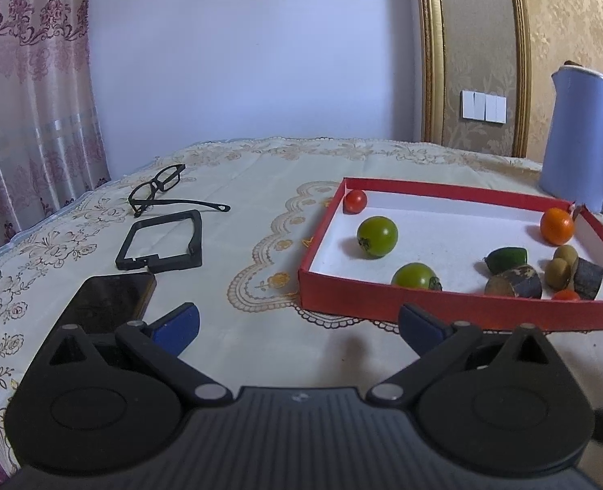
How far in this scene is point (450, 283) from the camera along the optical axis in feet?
0.714

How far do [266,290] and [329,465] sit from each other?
188 millimetres

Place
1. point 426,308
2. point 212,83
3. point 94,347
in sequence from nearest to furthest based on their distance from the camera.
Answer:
point 94,347
point 426,308
point 212,83

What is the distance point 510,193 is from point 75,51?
55.89 inches

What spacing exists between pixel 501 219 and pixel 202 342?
1.093ft

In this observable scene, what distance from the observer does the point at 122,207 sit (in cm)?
39.9

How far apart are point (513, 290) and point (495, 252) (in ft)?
0.211

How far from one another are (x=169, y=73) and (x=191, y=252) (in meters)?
0.922

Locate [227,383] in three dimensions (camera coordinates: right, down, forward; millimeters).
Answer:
(-42, 79, 156)

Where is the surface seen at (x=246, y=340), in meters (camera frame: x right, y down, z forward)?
(-0.035, 0.061, 0.185)

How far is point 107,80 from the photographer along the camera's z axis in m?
0.871

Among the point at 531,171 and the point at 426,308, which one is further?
the point at 531,171

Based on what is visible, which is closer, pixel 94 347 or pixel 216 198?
pixel 94 347

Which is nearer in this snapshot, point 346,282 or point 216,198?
point 346,282

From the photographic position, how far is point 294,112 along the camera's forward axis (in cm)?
92.4

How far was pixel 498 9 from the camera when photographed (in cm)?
57.9

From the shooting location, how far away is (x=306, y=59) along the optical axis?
832mm

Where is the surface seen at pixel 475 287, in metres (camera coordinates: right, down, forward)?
(0.138, 0.035, 0.210)

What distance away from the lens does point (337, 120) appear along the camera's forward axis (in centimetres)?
92.7

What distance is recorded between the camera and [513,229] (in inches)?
10.96

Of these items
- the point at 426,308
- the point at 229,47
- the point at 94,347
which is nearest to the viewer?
the point at 94,347

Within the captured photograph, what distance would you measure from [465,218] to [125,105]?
1.179 meters

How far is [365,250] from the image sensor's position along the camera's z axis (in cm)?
24.7
